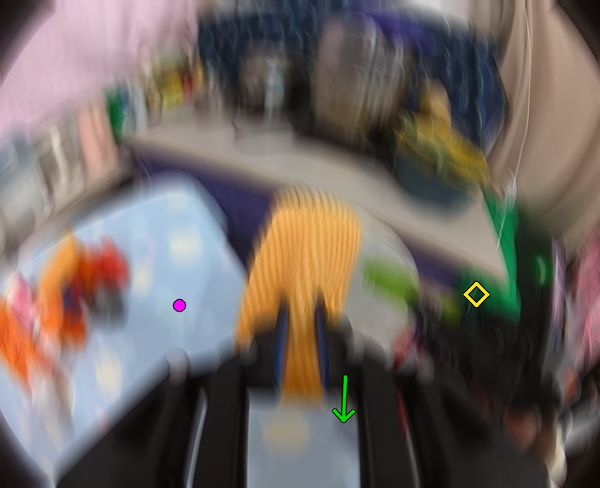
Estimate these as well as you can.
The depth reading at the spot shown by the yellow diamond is 500 millimeters.
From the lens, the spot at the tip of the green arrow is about 214 millimeters away.
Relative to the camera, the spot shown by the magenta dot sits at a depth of 282 millimeters.
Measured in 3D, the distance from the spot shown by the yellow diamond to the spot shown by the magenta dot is 701 millimeters.
